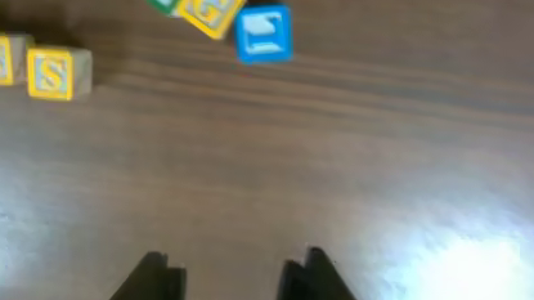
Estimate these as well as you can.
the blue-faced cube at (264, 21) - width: 3.1 cm
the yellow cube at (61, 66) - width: 4.1 cm
